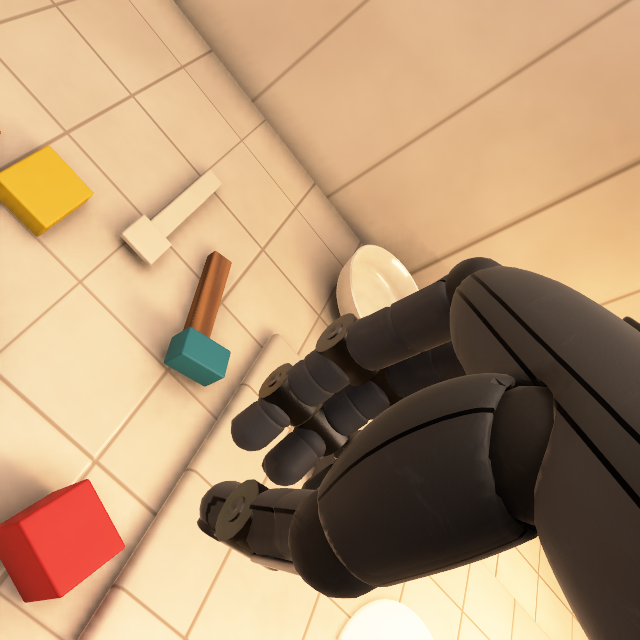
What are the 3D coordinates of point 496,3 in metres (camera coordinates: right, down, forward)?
(0.173, -0.311, 0.582)

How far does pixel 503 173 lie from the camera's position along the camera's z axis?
68.2 cm

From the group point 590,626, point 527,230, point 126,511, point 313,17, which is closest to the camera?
point 590,626

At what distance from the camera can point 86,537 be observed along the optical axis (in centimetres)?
35.5

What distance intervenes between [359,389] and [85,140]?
1.511 feet

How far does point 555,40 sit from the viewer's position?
585mm

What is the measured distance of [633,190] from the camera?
0.645m

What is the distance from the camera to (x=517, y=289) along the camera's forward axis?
0.329ft

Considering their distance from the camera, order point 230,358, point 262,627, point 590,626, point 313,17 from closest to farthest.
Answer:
point 590,626
point 262,627
point 230,358
point 313,17

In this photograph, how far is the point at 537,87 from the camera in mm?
615

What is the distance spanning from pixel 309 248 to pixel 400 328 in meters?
0.588

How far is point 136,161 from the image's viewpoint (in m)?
0.559

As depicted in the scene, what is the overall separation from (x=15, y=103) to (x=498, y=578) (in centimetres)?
74.7

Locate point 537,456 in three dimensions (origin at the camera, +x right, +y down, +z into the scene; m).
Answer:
(0.027, 0.017, 0.075)

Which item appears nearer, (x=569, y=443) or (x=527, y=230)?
(x=569, y=443)

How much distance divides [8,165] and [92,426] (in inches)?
8.40

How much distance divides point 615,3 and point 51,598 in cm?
65.8

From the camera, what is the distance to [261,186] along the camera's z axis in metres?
0.686

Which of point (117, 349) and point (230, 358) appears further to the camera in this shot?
point (230, 358)

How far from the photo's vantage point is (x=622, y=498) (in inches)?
2.44

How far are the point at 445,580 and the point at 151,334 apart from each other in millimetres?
419

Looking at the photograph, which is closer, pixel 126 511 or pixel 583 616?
pixel 583 616

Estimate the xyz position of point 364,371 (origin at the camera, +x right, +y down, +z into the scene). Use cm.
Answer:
(1.1, 1.3, 14.5)
